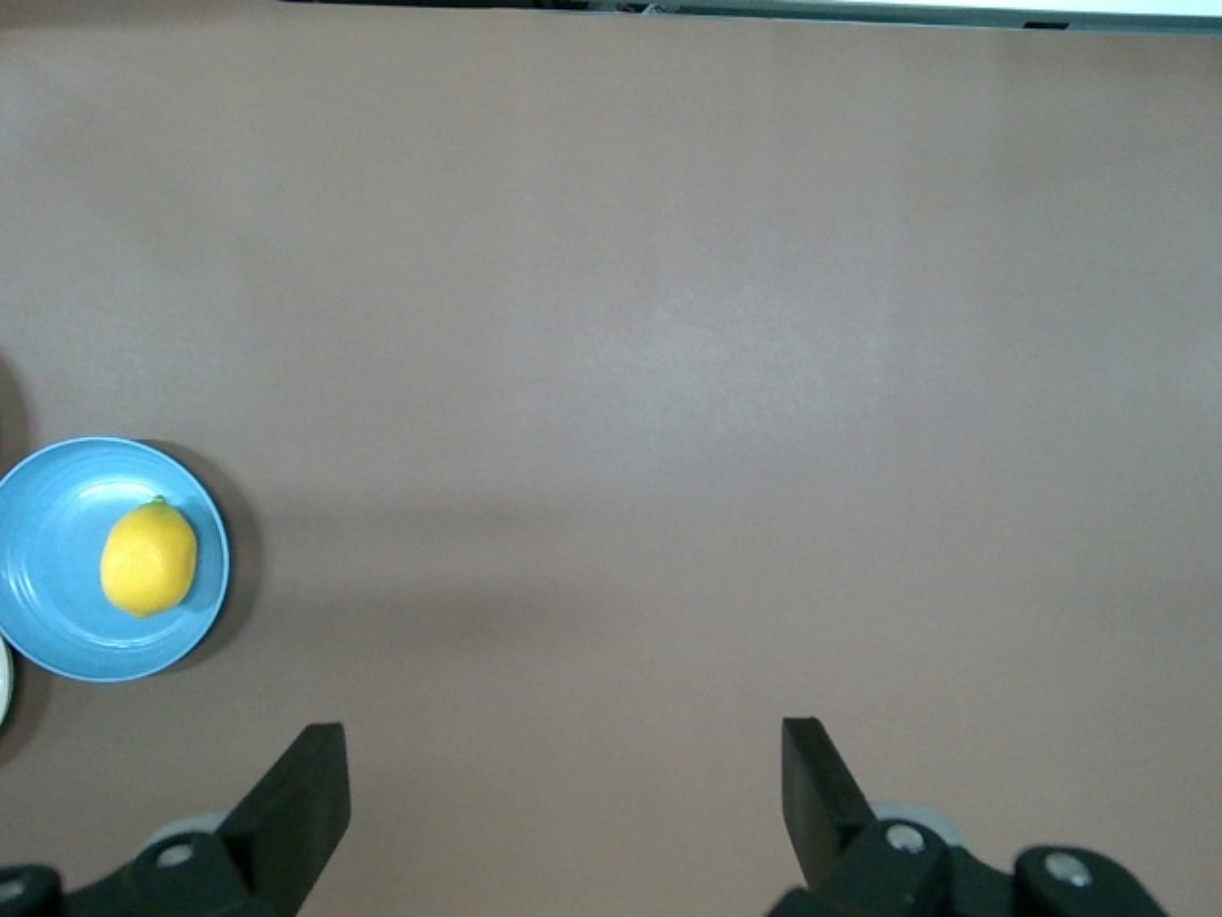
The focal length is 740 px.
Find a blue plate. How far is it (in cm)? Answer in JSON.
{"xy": [73, 488], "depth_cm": 59.9}
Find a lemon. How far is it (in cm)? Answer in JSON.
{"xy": [149, 543], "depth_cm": 55.3}
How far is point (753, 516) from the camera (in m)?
0.624
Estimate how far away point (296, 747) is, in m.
0.135
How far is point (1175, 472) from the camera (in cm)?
62.9
